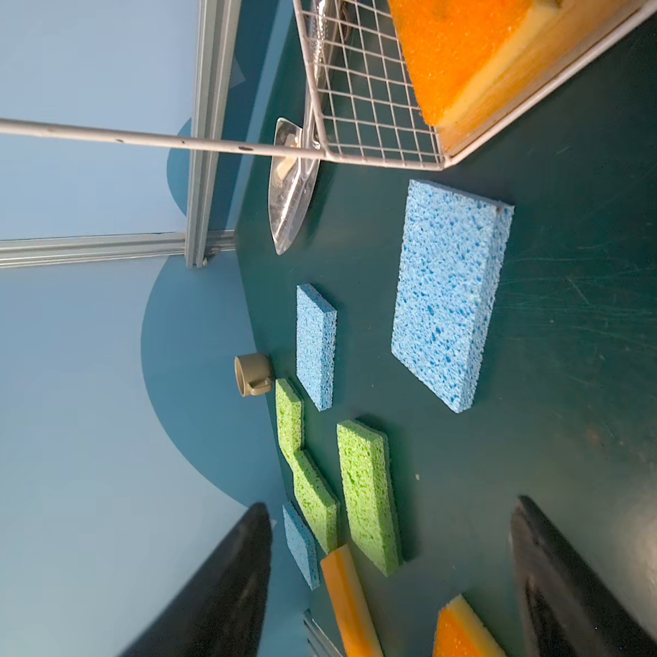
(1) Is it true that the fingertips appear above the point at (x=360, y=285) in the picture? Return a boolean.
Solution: False
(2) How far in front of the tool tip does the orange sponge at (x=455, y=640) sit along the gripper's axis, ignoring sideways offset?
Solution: 75 mm
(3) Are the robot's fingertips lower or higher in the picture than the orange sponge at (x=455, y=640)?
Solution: Higher
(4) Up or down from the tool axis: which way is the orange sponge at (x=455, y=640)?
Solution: Down
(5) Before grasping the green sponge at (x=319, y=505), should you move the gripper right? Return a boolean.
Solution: False
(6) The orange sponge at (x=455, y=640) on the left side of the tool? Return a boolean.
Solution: False
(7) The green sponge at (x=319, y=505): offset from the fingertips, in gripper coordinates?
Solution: Left: 77 mm; down: 337 mm; forward: 254 mm
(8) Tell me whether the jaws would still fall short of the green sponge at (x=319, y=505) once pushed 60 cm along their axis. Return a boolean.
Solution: False
